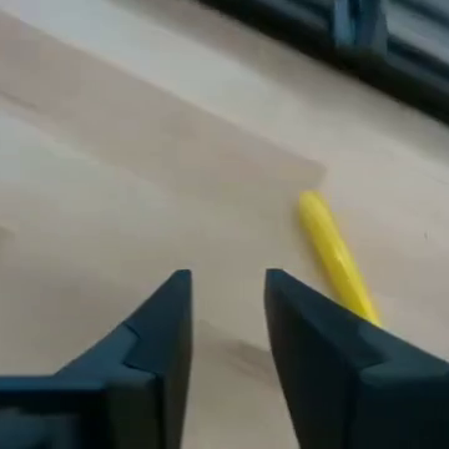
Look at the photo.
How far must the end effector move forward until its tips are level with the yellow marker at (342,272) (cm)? 6.9 cm
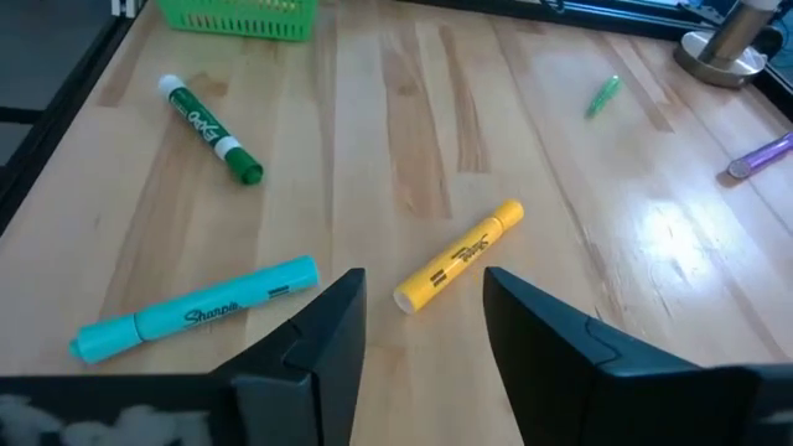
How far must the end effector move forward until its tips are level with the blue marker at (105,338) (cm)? 6.6 cm
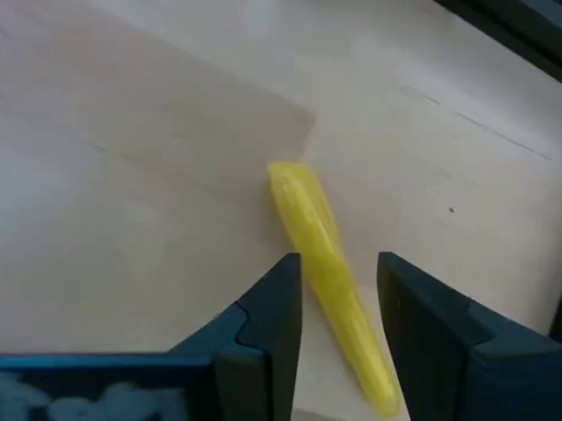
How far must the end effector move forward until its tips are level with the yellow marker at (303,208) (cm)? 2.0 cm
